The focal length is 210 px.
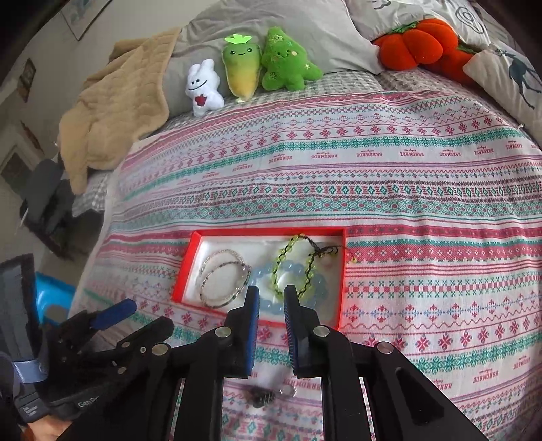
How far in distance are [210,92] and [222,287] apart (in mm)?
572

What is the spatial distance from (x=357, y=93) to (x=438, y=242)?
332 mm

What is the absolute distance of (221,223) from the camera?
0.305m

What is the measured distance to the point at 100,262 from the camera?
38.5 cm

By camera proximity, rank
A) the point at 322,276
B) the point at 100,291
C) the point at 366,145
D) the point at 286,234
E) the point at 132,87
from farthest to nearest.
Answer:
the point at 132,87
the point at 100,291
the point at 366,145
the point at 286,234
the point at 322,276

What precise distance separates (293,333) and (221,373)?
34 mm

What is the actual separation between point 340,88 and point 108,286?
68.1cm

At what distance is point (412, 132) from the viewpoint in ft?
0.821

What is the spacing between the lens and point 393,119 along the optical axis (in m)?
0.270

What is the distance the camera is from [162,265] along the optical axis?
0.295 meters

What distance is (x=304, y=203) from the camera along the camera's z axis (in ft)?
0.859

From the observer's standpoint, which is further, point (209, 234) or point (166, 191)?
point (166, 191)

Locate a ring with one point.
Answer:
(288, 390)

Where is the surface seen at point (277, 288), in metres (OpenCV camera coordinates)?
(0.005, 0.048, 0.196)

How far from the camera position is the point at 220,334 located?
7.7 cm

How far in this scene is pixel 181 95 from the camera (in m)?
0.552

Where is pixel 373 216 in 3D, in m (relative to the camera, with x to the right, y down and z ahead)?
(0.121, -0.026, 0.226)

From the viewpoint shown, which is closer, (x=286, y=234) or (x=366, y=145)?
(x=286, y=234)
